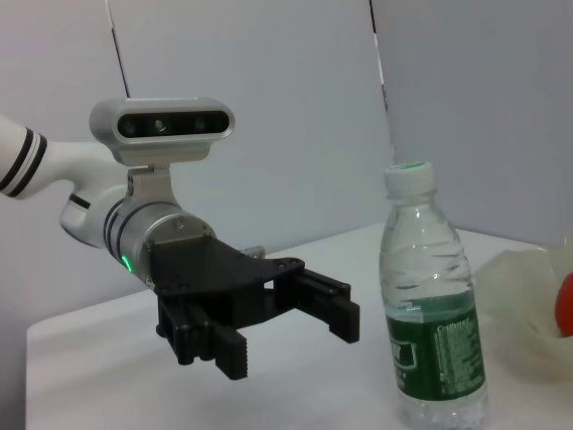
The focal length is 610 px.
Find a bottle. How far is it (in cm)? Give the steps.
Location: (426, 277)
Endpoints: (383, 307), (473, 293)
Apparent size = √((473 - 383)² + (307 - 293)²) = 91 px
Physical size ≈ 5.8 cm
Distance from the camera = focal length × physical size / apparent size = 610 × 5.8 / 91 = 38.9 cm
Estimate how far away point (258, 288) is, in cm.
35.5
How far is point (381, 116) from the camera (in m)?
1.006
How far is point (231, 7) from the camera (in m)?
0.895
